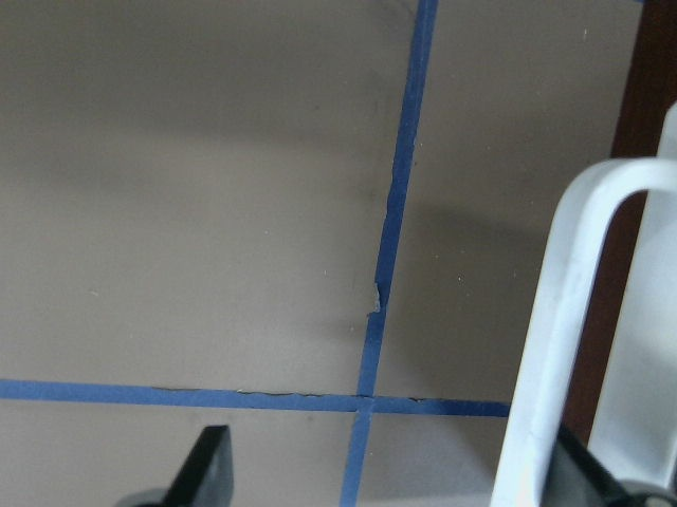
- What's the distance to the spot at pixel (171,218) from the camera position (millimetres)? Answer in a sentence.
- In this image, the depth of the spot at pixel (171,218) is roughly 238 mm.
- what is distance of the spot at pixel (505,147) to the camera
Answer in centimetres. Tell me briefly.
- The depth of the spot at pixel (505,147) is 26.5 cm.
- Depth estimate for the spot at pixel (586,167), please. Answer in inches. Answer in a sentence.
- The distance between the lens and the spot at pixel (586,167) is 10.9 in.
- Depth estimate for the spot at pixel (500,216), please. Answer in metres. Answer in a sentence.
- The spot at pixel (500,216) has a depth from the camera of 0.273 m.
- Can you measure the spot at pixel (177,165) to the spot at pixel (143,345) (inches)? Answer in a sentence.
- The straight-line distance between the spot at pixel (177,165) and the spot at pixel (143,345) is 3.7 in.
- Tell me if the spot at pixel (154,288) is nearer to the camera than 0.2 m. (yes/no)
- No
